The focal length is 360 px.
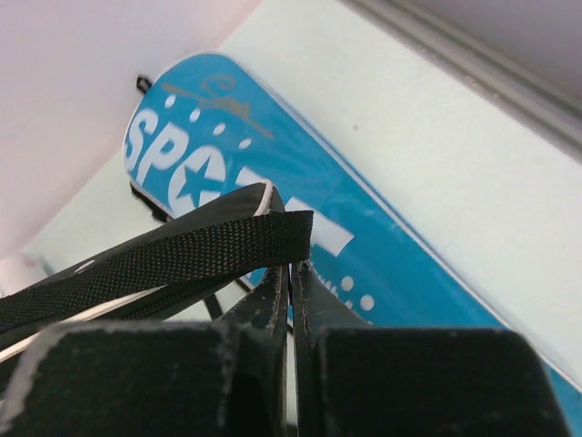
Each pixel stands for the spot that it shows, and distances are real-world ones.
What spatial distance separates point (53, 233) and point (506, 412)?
0.773 metres

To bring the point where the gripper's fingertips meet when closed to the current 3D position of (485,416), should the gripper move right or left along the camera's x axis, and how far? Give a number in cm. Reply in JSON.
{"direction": "right", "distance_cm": 1.7}

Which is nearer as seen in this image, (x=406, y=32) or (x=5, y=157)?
(x=406, y=32)

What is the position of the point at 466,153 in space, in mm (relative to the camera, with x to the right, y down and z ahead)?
(160, -63, 330)

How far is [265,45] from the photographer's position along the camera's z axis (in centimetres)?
52.2

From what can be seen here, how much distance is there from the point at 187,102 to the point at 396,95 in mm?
306

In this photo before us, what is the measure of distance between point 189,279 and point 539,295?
10.60 inches

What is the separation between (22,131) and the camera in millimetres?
545

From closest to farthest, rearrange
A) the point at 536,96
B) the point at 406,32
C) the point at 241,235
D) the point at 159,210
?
the point at 241,235 → the point at 536,96 → the point at 406,32 → the point at 159,210

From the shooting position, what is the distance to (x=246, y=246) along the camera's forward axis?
12.4cm

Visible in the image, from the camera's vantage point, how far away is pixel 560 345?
25.2 centimetres

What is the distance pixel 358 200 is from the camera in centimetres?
34.6

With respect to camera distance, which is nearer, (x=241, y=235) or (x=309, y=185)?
(x=241, y=235)

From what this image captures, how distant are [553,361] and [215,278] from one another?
25.8cm

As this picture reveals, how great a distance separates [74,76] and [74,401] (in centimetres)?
63.1

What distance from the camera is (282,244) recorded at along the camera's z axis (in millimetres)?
131

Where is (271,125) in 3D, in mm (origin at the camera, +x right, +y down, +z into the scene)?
(-29, -115, 428)

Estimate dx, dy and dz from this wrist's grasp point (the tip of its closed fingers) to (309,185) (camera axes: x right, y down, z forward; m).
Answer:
(0.016, -0.054, 0.221)

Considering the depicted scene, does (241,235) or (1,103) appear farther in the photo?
(1,103)

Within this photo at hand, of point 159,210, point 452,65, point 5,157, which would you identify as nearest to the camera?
point 452,65

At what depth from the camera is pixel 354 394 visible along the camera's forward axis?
0.031 metres

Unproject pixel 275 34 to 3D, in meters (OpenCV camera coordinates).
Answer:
(-0.030, -0.275, 0.521)

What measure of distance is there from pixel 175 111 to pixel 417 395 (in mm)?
566

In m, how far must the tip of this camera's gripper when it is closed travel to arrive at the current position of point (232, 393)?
0.116

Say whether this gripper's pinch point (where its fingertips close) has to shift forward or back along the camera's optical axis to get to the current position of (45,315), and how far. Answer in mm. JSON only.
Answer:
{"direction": "back", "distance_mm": 19}

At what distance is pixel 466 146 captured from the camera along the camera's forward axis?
0.333 metres

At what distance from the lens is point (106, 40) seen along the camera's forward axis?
514 millimetres
